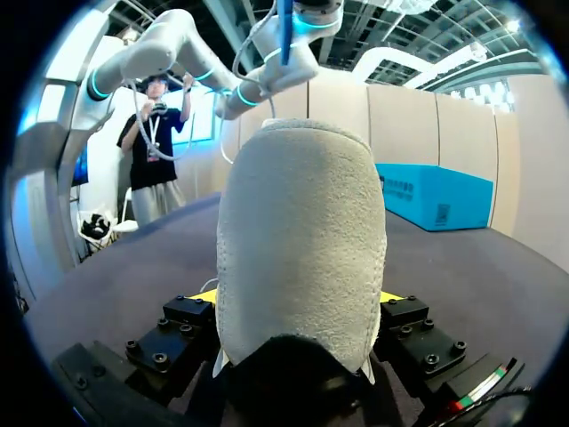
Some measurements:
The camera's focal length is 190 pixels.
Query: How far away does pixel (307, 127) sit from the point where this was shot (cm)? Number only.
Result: 6.9
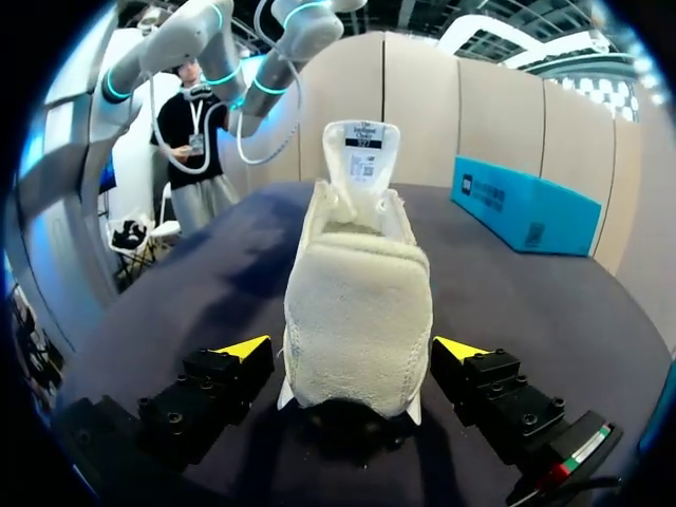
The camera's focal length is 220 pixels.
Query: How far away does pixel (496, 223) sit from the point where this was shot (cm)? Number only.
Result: 39.1
